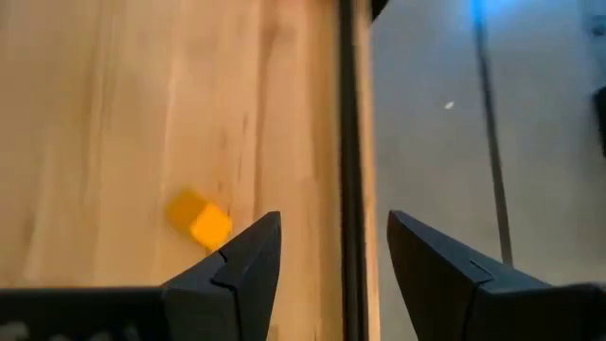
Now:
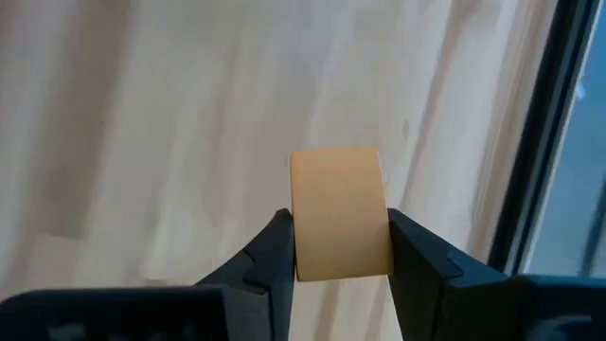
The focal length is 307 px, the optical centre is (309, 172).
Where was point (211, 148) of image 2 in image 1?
[82, 166]
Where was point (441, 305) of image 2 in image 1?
on the gripper
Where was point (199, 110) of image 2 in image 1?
[67, 138]
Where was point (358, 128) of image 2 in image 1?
[206, 132]
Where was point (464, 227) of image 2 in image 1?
[314, 192]
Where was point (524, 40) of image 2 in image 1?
[319, 55]
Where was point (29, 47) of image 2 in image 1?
out of view
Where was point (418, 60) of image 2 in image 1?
[243, 78]
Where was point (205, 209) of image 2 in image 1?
[83, 217]
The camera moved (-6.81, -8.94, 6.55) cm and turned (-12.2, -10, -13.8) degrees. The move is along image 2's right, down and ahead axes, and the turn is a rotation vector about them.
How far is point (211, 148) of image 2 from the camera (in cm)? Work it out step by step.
Same point in image 1: (82, 166)
Lens distortion: small
Without the rotation = (82, 166) rotated by (12.2, 10, 13.8) degrees = (163, 59)
Parallax in y = 59 − 148 = -89 px
Pixels from centre = 59 − 172 = -113 px
Depth = (focal length × move down − pixels from centre × move ahead) / parallax = (307 × (-8.94) − (-113) × 6.55) / (-89) = (-2744.58 − (-740.15)) / (-89) = -2004.43 / (-89) = 22.5 cm
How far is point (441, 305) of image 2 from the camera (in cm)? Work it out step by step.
Same point in image 1: it moves with the camera, so can't triangulate
Depth by eye ≈ 6.1 cm
